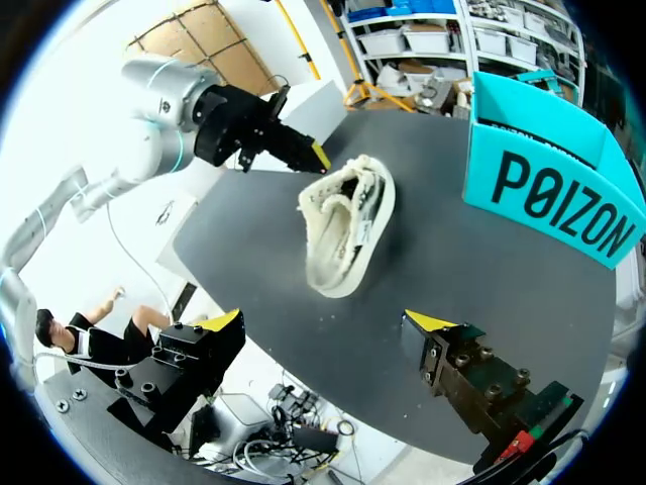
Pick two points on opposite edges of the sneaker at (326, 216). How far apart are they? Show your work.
Physical size ≈ 12.5 cm
Edges: (299, 204), (377, 240)
Size in pixels = √((377 − 299)² + (240 − 204)²) = 86 px
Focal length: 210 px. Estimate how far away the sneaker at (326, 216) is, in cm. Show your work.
Distance = focal length × physical size ÷ size in pixels = 210 × 12.5 ÷ 86 = 30.5 cm
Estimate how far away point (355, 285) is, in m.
0.281
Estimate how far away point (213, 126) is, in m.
0.165
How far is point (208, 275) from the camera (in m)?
0.451
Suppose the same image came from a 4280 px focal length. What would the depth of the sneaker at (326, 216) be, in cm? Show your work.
Distance = focal length × physical size ÷ size in pixels = 4280 × 12.5 ÷ 86 = 622.1 cm
